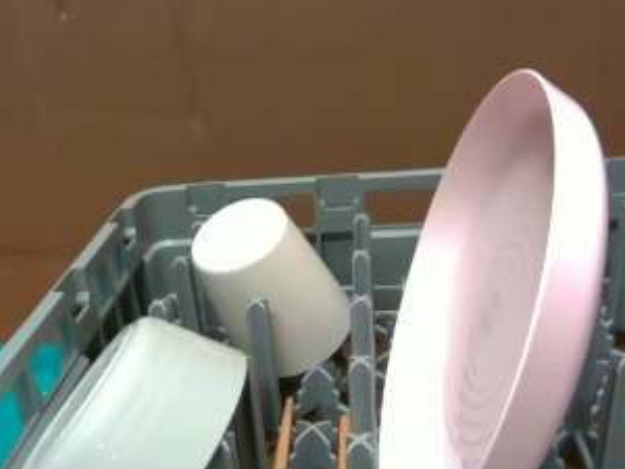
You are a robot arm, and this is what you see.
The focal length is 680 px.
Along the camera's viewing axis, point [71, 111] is 24 in out.
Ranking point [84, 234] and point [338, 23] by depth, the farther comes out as point [84, 234].
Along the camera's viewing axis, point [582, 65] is 23 in out.
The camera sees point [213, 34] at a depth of 23 in.
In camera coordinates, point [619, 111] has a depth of 23 in.
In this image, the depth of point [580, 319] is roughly 7 in.
